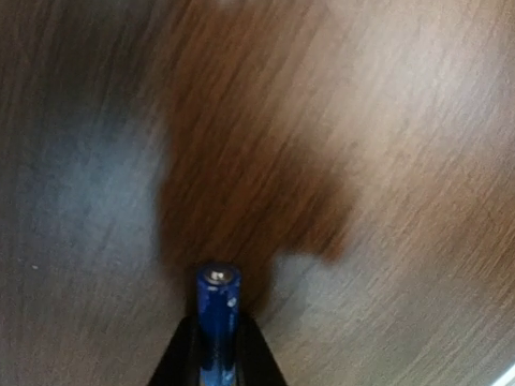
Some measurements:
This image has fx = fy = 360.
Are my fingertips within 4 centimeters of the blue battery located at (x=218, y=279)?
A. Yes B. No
A.
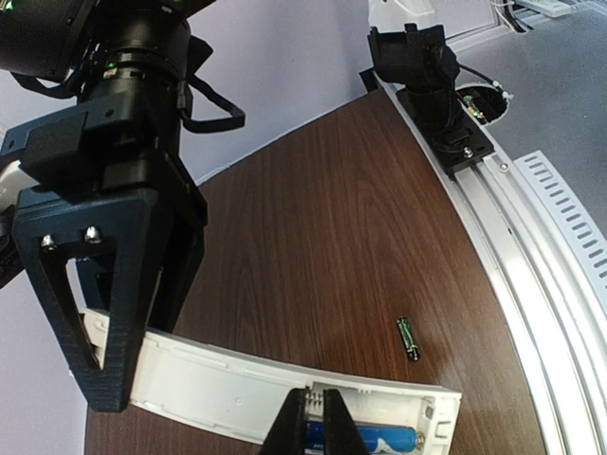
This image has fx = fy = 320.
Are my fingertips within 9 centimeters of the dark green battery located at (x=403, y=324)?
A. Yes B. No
B.
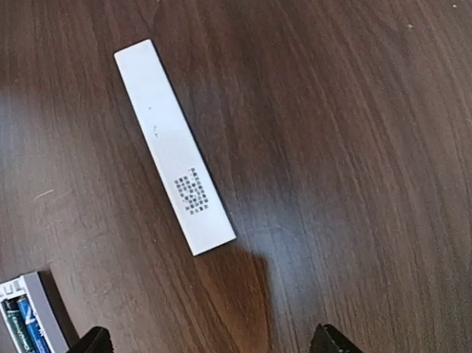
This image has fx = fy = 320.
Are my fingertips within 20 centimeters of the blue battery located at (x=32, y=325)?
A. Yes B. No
A.
